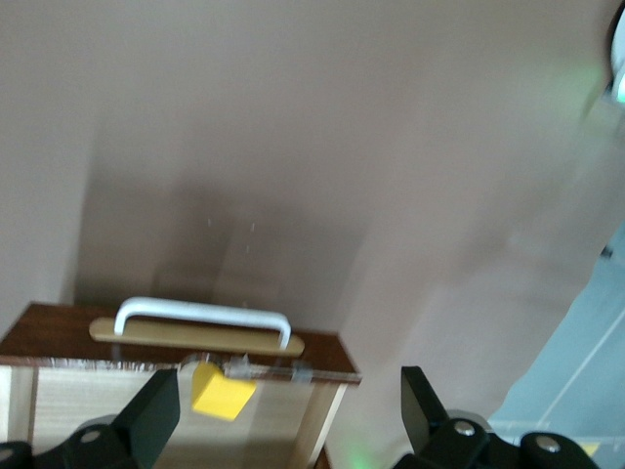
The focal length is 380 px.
Prompt: What's the fingertip-to-target distance if the target is the handle?
a: 4 inches
b: 2 inches
c: 9 inches
Response: c

